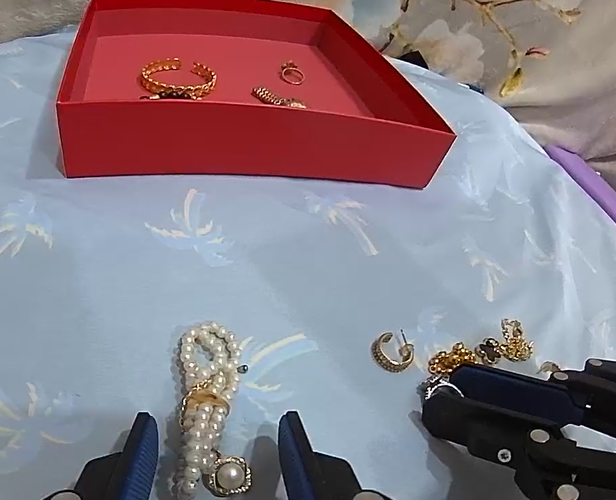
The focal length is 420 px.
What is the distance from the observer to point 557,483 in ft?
0.30

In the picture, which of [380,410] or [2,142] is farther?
[2,142]

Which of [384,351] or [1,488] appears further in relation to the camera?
[384,351]

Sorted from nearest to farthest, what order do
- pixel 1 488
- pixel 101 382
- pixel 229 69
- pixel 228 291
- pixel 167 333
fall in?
pixel 1 488 → pixel 101 382 → pixel 167 333 → pixel 228 291 → pixel 229 69

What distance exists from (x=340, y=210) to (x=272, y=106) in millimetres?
71

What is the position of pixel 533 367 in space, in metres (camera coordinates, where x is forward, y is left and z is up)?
(0.197, -0.125, -0.056)

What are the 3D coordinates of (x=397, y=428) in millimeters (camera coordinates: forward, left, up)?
(145, -36, -64)

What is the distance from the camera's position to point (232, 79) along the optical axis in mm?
327

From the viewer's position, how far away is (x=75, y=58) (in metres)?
0.23

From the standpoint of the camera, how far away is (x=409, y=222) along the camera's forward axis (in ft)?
0.85

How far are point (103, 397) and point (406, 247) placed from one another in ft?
0.59

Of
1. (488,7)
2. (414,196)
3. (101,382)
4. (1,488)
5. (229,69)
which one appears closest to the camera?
(1,488)

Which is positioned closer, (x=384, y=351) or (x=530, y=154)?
(x=384, y=351)

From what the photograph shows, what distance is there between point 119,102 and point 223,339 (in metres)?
0.12

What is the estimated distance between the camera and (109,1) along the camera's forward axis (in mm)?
318

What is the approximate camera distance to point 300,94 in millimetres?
339

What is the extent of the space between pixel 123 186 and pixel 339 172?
13.0cm

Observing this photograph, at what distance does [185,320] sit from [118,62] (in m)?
0.27

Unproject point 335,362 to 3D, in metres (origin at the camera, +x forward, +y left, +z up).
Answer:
(0.160, -0.012, -0.043)

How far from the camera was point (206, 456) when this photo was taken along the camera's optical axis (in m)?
0.11

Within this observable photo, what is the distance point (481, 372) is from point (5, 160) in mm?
270

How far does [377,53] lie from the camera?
0.34 metres

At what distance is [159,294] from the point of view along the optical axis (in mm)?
158
